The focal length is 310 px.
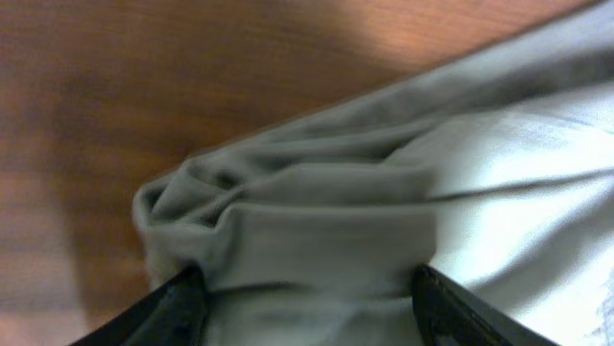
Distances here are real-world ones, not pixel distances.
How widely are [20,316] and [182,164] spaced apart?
2.33 inches

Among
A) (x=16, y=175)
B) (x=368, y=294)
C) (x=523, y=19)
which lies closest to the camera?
(x=16, y=175)

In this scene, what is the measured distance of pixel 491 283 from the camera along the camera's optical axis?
11.4 cm

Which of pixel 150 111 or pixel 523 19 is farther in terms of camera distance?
pixel 523 19

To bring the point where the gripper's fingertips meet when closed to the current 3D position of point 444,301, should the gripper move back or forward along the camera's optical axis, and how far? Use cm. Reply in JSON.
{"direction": "back", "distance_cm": 2.0}

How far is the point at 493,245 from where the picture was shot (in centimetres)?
11.2

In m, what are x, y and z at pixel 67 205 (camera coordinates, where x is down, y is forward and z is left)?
(0.009, 0.085, 0.067)

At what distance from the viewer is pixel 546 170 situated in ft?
0.38

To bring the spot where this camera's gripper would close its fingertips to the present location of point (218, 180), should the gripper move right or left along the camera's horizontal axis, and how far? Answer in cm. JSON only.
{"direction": "left", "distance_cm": 2.7}

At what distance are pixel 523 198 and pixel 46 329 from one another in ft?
0.52

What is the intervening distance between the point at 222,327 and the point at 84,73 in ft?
0.28

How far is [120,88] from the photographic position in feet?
0.28

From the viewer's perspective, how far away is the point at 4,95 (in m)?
0.08

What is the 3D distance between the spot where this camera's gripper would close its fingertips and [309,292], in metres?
0.008

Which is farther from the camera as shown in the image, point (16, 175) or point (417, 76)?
point (417, 76)

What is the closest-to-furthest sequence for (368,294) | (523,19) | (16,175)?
(16,175) < (368,294) < (523,19)

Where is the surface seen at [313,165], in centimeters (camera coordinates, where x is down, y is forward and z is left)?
(-0.3, 10.0, -0.1)

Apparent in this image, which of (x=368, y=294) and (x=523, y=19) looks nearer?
(x=368, y=294)

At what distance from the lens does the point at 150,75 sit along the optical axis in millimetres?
89

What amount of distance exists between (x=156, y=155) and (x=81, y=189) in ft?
0.07

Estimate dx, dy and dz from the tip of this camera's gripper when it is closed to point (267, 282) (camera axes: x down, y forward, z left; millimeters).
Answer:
(1, 4, 12)

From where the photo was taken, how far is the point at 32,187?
82 millimetres

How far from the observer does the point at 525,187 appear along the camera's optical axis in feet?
0.37

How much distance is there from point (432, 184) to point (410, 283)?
0.113ft

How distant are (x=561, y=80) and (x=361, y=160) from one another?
0.283 ft

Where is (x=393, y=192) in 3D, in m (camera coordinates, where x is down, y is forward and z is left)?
(0.006, 0.103, -0.028)

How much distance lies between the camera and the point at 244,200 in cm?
9.5
